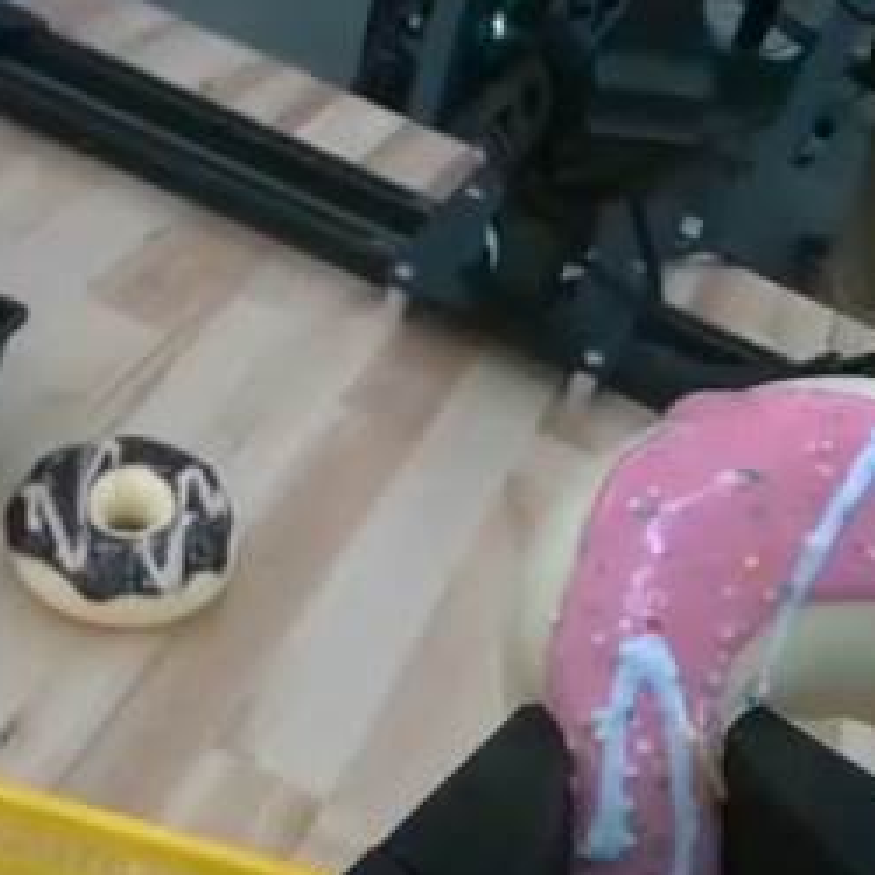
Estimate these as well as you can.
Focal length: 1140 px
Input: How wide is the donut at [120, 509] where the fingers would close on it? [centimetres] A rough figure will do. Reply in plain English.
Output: Something like 8 cm.
